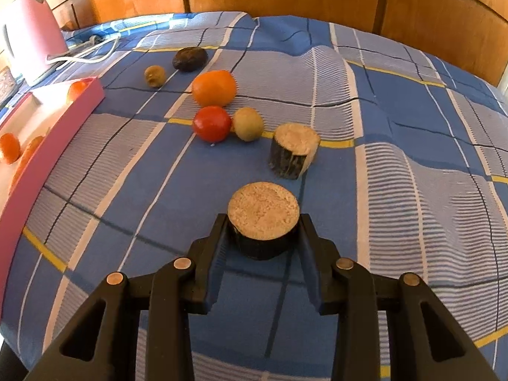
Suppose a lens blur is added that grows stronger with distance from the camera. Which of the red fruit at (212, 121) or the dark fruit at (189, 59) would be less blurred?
the red fruit
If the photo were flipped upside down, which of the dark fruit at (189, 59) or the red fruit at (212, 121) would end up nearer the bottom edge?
the dark fruit
